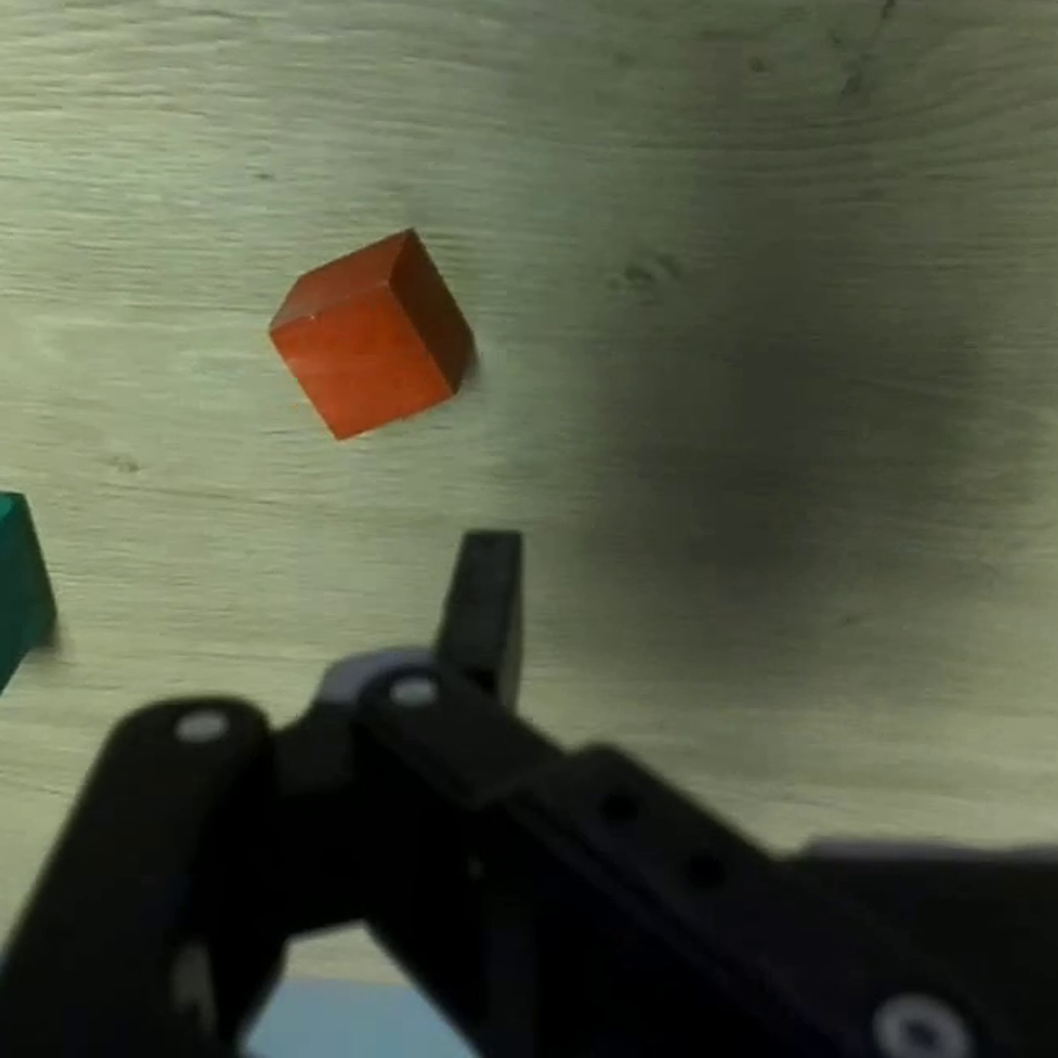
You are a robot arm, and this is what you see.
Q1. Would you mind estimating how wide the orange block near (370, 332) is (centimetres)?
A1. That'd be about 5.0 cm.

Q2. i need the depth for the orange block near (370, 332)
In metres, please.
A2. Close to 0.322 m.

